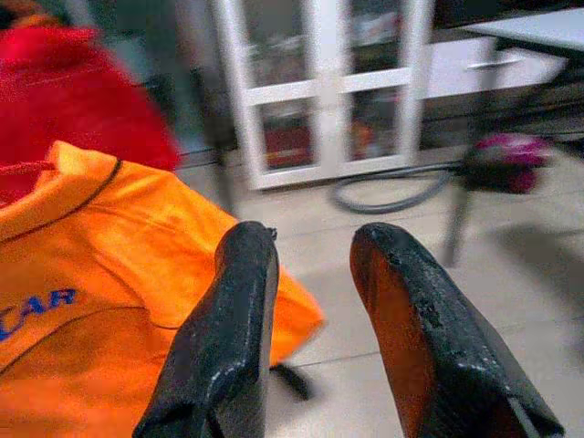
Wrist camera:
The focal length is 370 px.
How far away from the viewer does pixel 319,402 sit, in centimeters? ~83.4cm.
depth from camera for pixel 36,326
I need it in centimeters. ~33.9cm.
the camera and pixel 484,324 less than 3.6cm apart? No.
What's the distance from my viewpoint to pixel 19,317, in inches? ~12.9in.
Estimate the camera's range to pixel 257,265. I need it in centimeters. ~7.7cm.
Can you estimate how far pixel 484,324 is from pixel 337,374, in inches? ~35.9in.
